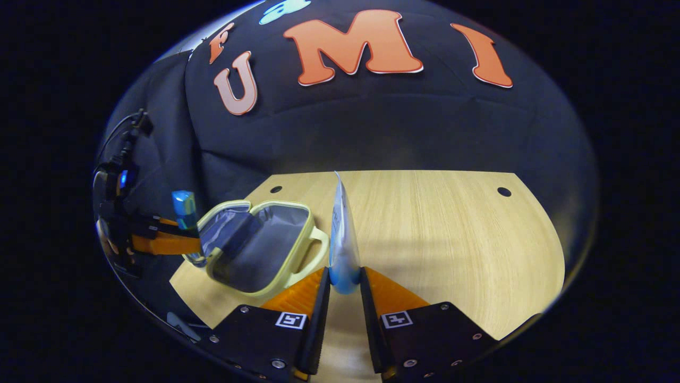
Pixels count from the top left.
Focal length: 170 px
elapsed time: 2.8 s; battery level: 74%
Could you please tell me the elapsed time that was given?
The elapsed time given is 2.8 s.
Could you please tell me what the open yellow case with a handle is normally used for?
It is normally used for storing and carrying small items.
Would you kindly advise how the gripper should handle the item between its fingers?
Hold it gently but firmly, so that it neither slips nor gets squeezed too hard.
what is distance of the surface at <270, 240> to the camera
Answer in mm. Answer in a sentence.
In this image, the depth of the surface at <270, 240> is roughly 423 mm.
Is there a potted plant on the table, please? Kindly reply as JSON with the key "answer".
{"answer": "no"}
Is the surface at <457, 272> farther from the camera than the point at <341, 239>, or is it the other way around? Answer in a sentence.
Comparing the point at <341, 239> and the surface at <457, 272>, the more distant object is the surface at <457, 272>.
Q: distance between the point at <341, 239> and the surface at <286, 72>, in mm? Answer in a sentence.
As the crow flies, the point at <341, 239> to the surface at <286, 72> is 573 mm.
